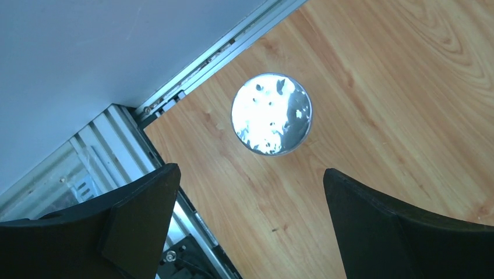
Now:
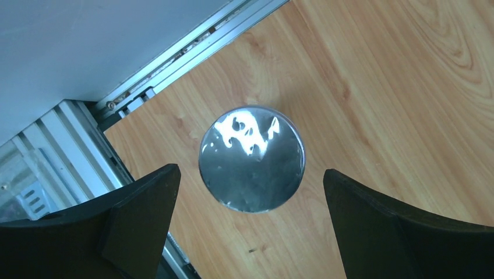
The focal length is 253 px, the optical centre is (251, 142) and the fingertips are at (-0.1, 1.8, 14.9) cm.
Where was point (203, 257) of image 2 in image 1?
[231, 238]
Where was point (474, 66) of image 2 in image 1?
[463, 51]
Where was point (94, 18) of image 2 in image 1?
[143, 32]
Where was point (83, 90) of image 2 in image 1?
[126, 96]
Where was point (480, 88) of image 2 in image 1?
[472, 69]
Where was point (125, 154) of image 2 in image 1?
[161, 147]
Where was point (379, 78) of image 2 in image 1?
[379, 67]
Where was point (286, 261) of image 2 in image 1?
[307, 239]
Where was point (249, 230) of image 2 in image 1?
[271, 210]
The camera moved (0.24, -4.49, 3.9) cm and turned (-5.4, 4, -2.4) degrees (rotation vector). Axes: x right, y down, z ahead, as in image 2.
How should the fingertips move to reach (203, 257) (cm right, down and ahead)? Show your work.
Match in image 1: (231, 238)
Lens distortion: small
Without the rotation = (231, 238) rotated by (5.4, -4, 2.4) degrees = (211, 211)
Disparity in y = 211 − 257 = -46 px
Pixels from centre = 211 − 142 = 69 px
Depth = (focal length × move down − pixels from centre × move ahead) ÷ disparity = (253 × (-4.49) − 69 × 3.9) ÷ (-46) = (-1135.97 − 269.1) ÷ (-46) = -1405.07 ÷ (-46) = 30.5 cm
Right of the camera ≈ -5.9 cm
Down from the camera ≈ 14.0 cm
Offset = (right, down, depth) − fingertips = (-5.9, 14.0, 30.5) − (-0.1, 1.8, 14.9) = (-5.8, 12.2, 15.6) cm
If I closed now, would that point be between the fingertips? no
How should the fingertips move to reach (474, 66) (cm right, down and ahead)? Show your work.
Match in image 1: (463, 51)
Lens distortion: small
Without the rotation = (463, 51) rotated by (5.4, -4, 2.4) degrees = (445, 38)
Disparity in x = 445 − 474 = -29 px
Pixels from centre = 445 − 251 = 194 px
Depth = (focal length × move right − pixels from centre × move ahead) ÷ disparity = (253 × 0.24 − 194 × 3.9) ÷ (-29) = (60.72 − 756.6) ÷ (-29) = -695.88 ÷ (-29) = 24.0 cm
Right of the camera ≈ 21.5 cm
Down from the camera ≈ -7.3 cm
Offset = (right, down, depth) − fingertips = (21.5, -7.3, 24.0) − (-0.1, 1.8, 14.9) = (21.6, -9.1, 9.1) cm
If I closed now, would that point be between the fingertips? no
